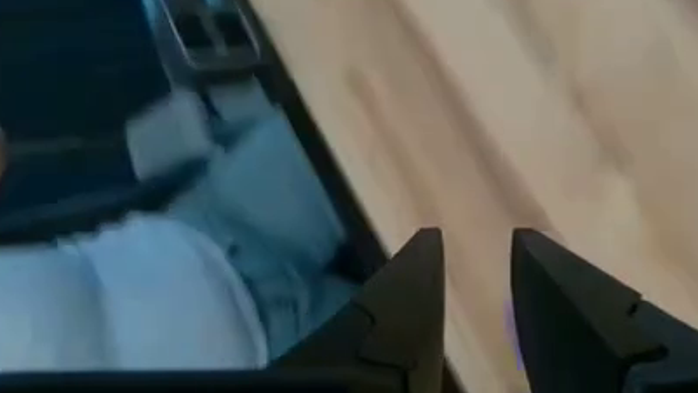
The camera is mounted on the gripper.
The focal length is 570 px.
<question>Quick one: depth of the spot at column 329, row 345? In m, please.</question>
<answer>Its depth is about 0.065 metres.</answer>
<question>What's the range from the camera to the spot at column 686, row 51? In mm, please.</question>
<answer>I'd say 162 millimetres.</answer>
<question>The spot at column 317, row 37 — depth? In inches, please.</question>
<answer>12.1 inches or so.</answer>
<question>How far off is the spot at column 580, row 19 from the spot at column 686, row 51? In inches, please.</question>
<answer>My estimate is 1.5 inches.</answer>
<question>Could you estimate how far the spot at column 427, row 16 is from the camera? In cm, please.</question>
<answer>Its depth is about 24.4 centimetres.</answer>
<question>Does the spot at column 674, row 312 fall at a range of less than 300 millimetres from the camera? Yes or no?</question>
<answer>Yes</answer>
